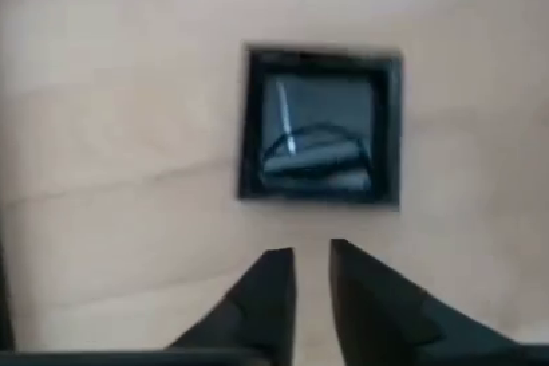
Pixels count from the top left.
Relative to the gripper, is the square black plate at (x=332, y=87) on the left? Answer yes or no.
no
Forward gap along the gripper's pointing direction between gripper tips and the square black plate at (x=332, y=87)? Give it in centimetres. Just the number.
8.6
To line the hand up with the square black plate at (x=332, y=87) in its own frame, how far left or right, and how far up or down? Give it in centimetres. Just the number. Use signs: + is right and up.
1.7, 2.9
